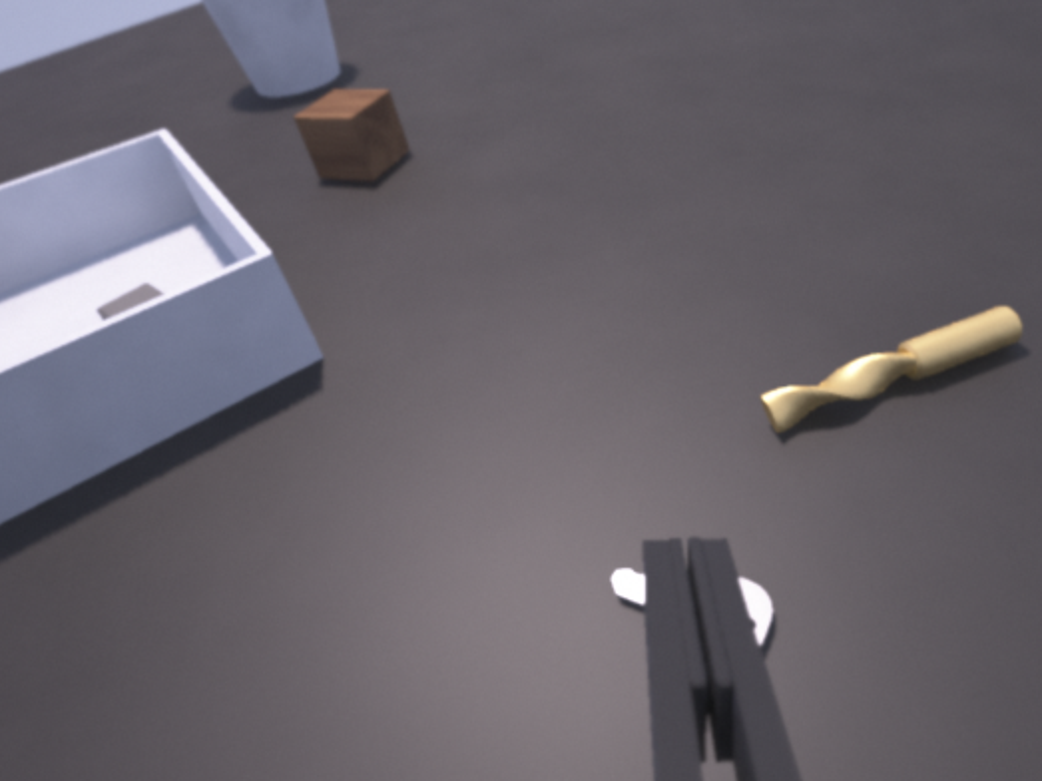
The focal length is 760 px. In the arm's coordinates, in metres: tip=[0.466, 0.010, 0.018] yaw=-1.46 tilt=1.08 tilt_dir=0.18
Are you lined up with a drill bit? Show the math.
Drill bit: pixel (907, 363)
Where the gripper would land, going straight down: (706, 713)
Gap right in the picture ≈ 0.069 m
Gap up in the picture ≈ 0.092 m
Picture right, in the arm's axes = (cos(yaw), sin(yaw)) = (cos(-1.46), sin(-1.46)) = (0.111, -0.994)
Picture up, in the arm's axes = (-sin(yaw), cos(yaw)) = (0.994, 0.111)
Move = gap right × picture right + gap up × picture up = 0.069 × (0.111, -0.994) + 0.092 × (0.994, 0.111) = (0.099, -0.058) m
New position = tip + move = (0.466, 0.010) + (0.099, -0.058) = (0.565, -0.048) m
Length of the move = √(0.099² + (-0.058)²) = 0.115 m
Lined up (within 0.02 m)? 0.115 ≥ 0.02, so no
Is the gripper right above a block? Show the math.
Block: pixel (353, 134)
Where the gripper would land, going straight down: (706, 713)
Gap right in the picture ≈ -0.146 m
Gap up in the picture ≈ 0.281 m
Picture right, in the arm's axes = (cos(yaw), sin(yaw)) = (cos(-1.46), sin(-1.46)) = (0.111, -0.994)
Picture up, in the arm's axes = (-sin(yaw), cos(yaw)) = (0.994, 0.111)
Move = gap right × picture right + gap up × picture up = -0.146 × (0.111, -0.994) + 0.281 × (0.994, 0.111) = (0.263, 0.176) m
New position = tip + move = (0.466, 0.010) + (0.263, 0.176) = (0.729, 0.186) m
Length of the move = √(0.263² + 0.176²) = 0.316 m
Lined up (within 0.02 m)? 0.316 ≥ 0.02, so no
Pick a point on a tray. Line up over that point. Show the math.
Tray: pixel (144, 351)
Where the gripper would land, going straight down: (706, 713)
Gap right in the picture ≈ -0.165 m
Gap up in the picture ≈ 0.110 m
Picture right, in the arm's axes = (cos(yaw), sin(yaw)) = (cos(-1.46), sin(-1.46)) = (0.111, -0.994)
Picture up, in the arm's axes = (-sin(yaw), cos(yaw)) = (0.994, 0.111)
Move = gap right × picture right + gap up × picture up = -0.165 × (0.111, -0.994) + 0.110 × (0.994, 0.111) = (0.091, 0.176) m
New position = tip + move = (0.466, 0.010) + (0.091, 0.176) = (0.557, 0.186) m
Length of the move = √(0.091² + 0.176²) = 0.198 m
Already lined up (within 0.02 m)? 0.198 ≥ 0.02, so no
